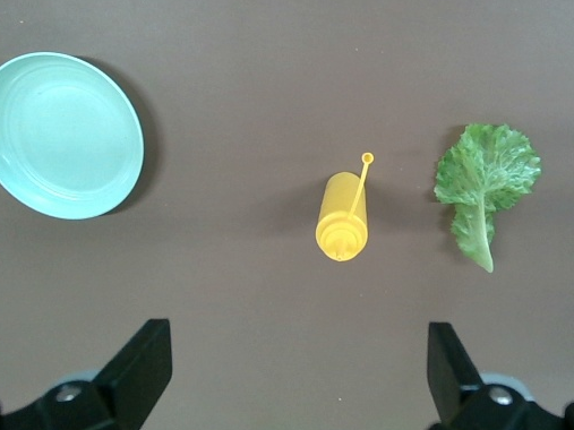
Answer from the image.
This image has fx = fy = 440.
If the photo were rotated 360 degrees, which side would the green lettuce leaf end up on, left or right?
right
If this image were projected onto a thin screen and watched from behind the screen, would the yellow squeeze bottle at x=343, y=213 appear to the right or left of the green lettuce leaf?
right
